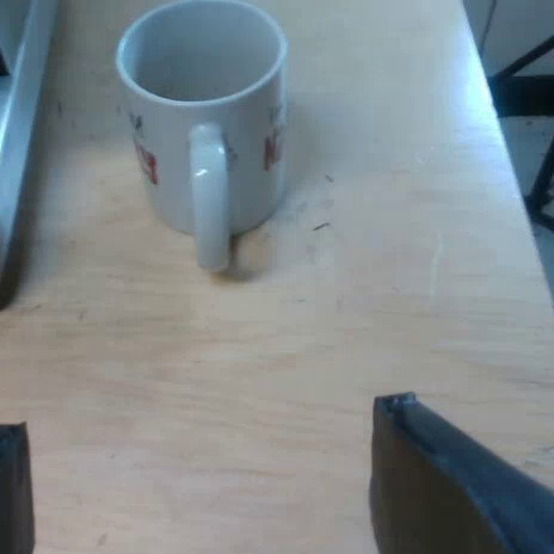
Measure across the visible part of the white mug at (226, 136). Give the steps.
Real size ≈ 7.8 cm
Opposite edges: (133, 136), (284, 136)
Apparent size = 284 − 133 = 151 px
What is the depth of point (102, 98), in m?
0.493
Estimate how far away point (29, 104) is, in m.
0.446
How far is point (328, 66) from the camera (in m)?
0.492
